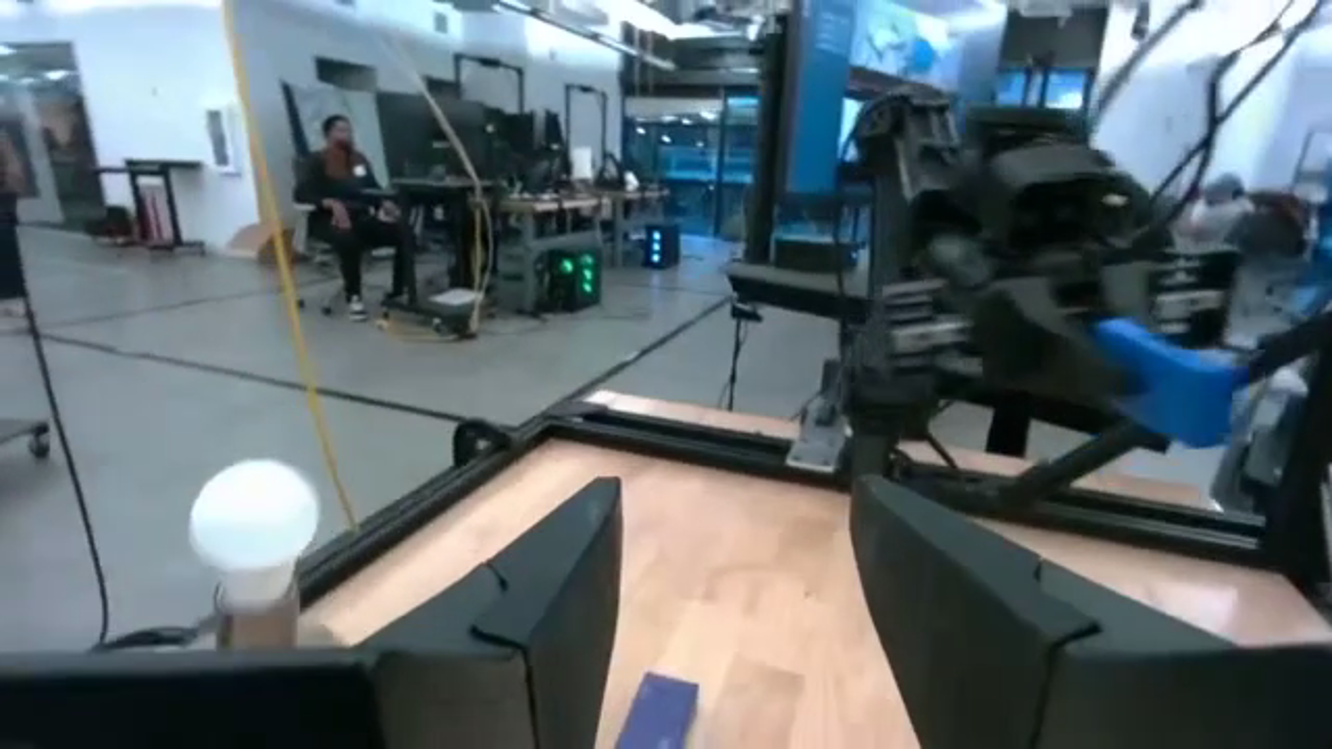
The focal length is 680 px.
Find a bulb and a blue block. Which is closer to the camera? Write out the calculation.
Bulb: at (257, 506), depth ~ 34.0 cm
Blue block: at (1181, 404), depth ~ 26.8 cm
Depths: 26.8 < 34.0
Answer: blue block
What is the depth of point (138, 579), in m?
1.882
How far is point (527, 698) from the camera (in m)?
0.060
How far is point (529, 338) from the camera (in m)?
4.572
